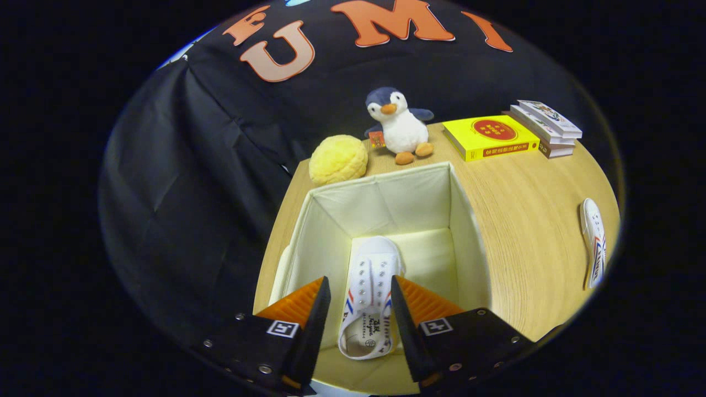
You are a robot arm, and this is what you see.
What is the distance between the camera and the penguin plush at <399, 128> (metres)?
About 0.404m
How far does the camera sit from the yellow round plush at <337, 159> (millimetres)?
About 421mm
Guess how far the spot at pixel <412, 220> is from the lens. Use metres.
About 0.284m
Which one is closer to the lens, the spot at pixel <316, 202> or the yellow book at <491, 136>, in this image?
The spot at pixel <316, 202>
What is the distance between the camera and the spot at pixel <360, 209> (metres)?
About 0.276m
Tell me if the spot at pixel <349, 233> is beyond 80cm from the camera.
Nope
